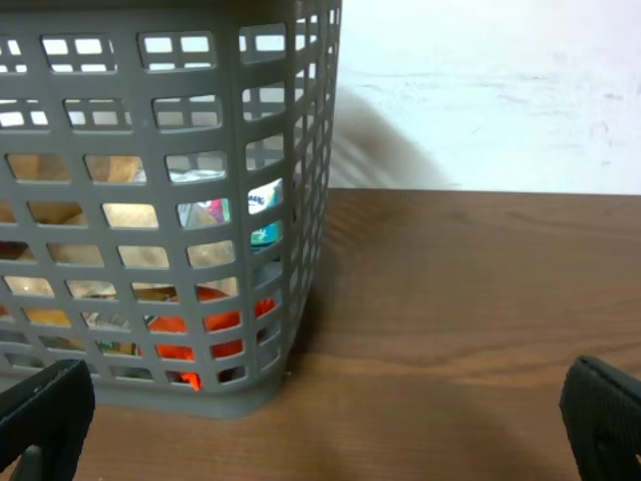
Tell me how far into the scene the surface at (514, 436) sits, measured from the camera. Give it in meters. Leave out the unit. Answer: 0.27
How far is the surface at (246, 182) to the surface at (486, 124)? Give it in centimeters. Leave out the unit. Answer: 46
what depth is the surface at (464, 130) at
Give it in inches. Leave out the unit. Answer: 22
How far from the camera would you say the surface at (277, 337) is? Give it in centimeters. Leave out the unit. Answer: 27
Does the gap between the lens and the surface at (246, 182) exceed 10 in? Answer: No.
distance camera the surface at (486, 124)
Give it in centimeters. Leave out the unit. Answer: 56
